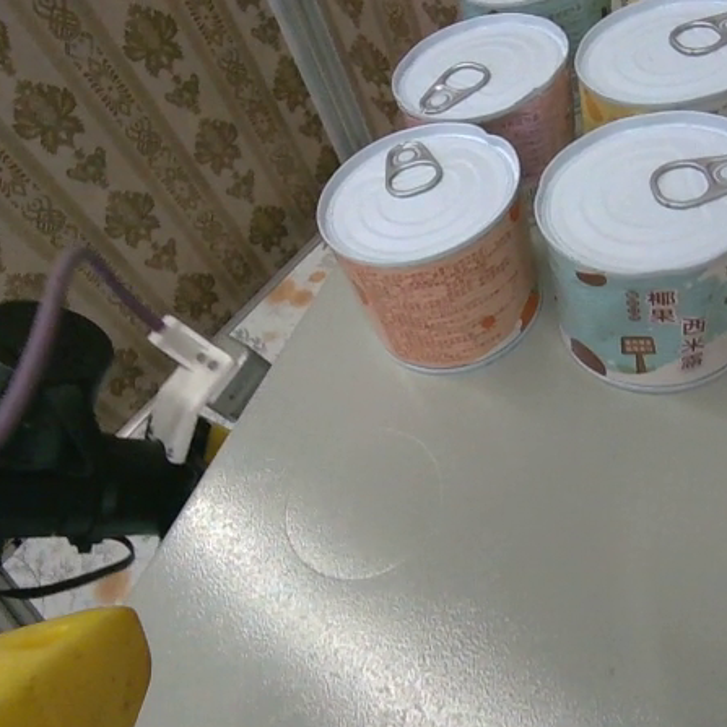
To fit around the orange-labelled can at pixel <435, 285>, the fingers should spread 68 mm.
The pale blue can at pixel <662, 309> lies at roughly 194 mm from the camera.
